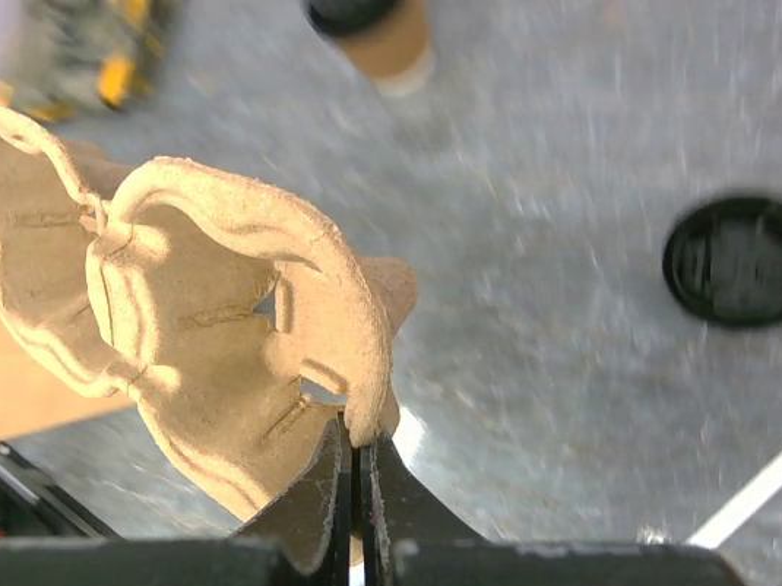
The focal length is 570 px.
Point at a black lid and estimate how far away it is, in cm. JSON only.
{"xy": [747, 259], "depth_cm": 36.4}
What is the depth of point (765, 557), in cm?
33.8
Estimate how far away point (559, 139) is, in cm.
43.1
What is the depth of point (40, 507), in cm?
57.9
